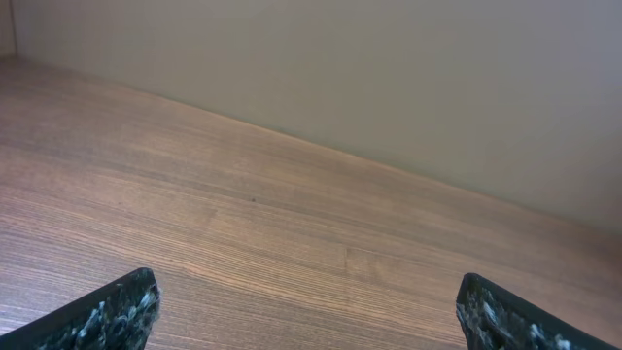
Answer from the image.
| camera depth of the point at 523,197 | 68 cm |
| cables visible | 0 |
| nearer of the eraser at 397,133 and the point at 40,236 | Not in this picture |
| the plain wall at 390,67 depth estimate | 57 cm |
